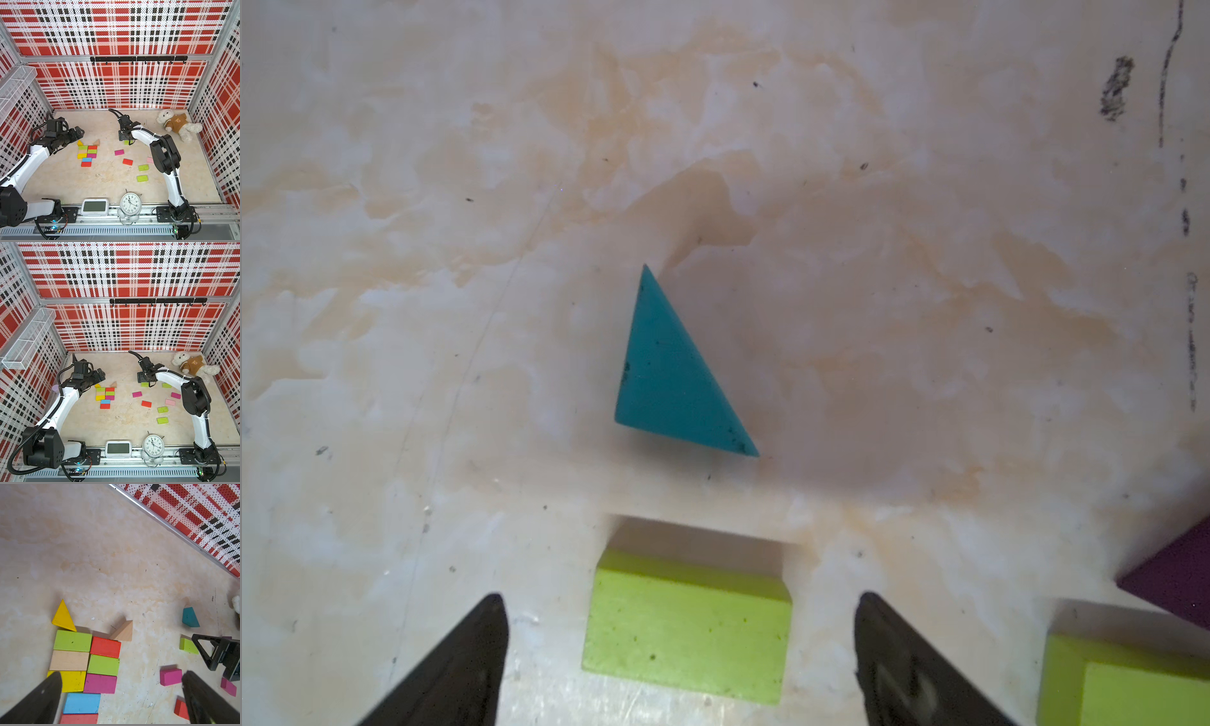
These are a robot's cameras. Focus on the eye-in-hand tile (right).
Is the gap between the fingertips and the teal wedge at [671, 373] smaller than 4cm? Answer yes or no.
no
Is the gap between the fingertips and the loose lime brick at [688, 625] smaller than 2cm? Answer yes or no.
no
